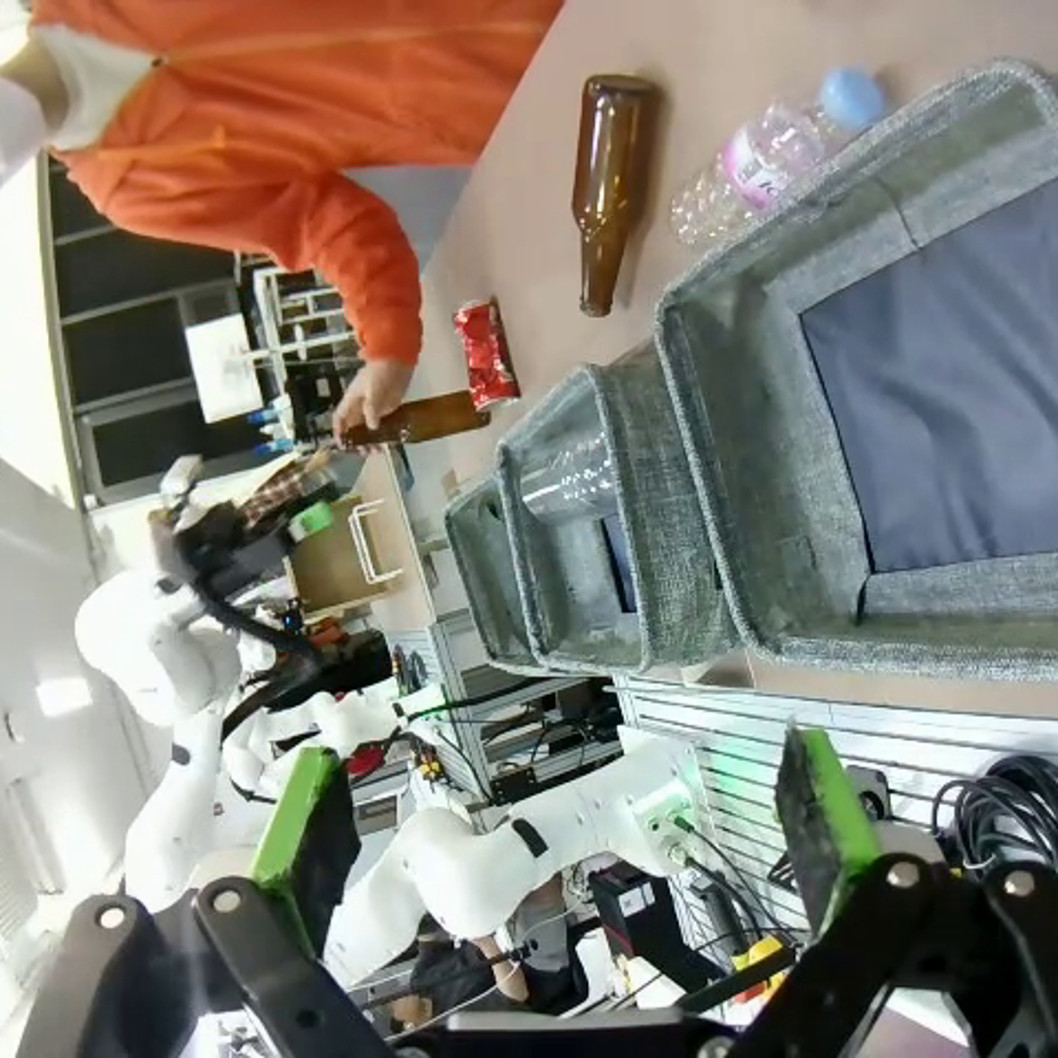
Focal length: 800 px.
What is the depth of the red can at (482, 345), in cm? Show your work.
Physical size ≈ 12.5 cm
Endpoints: (471, 302), (498, 404)
Apparent size = √((498 - 471)² + (404 - 302)²) = 106 px
Depth = focal length · physical size / apparent size = 800 · 12.5 / 106 = 94.3 cm
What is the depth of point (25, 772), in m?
2.871
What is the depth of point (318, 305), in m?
5.050
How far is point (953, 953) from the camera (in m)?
0.089
